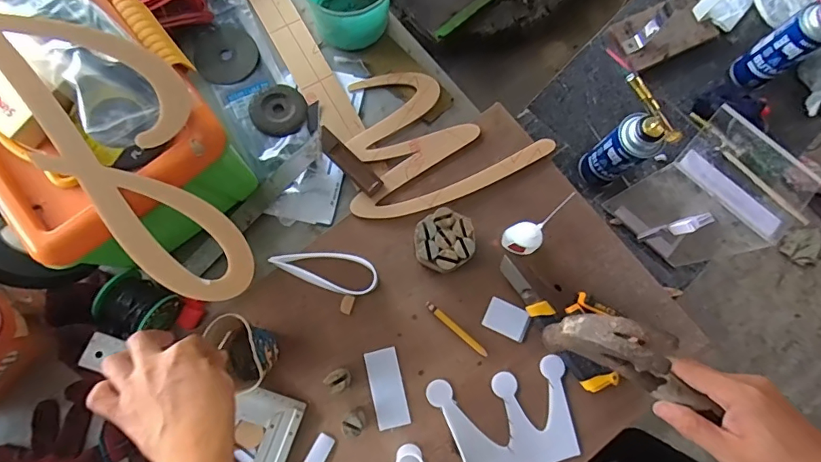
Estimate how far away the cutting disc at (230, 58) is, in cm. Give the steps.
Edges: (193, 54), (259, 54)
Actual span parallel to the image plane ≈ 9.4 cm
Apparent span = 259 − 193 = 66 px
Focal length ≈ 480 px
Distance from the camera = focal length × actual span / apparent span = 480 × 9.4 / 66 = 68.4 cm
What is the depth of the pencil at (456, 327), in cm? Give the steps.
Edges: (426, 303), (487, 356)
Actual span parallel to the image plane ≈ 10.0 cm
Apparent span = √((487 − 426)² + (356 − 303)²) = 81 px
Distance from the camera = focal length × actual span / apparent span = 480 × 10.0 / 81 = 59.3 cm
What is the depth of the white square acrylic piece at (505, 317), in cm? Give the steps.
Edges: (486, 309), (527, 329)
Actual span parallel to the image plane ≈ 5.8 cm
Apparent span = √((527 − 486)² + (329 − 309)²) = 46 px
Distance from the camera = focal length × actual span / apparent span = 480 × 5.8 / 46 = 60.5 cm
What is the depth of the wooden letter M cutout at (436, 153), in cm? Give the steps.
Edges: (344, 145), (556, 145)
Actual span parallel to the image plane ≈ 28.6 cm
Apparent span = 556 − 344 = 212 px
Distance from the camera = focal length × actual span / apparent span = 480 × 28.6 / 212 = 64.8 cm
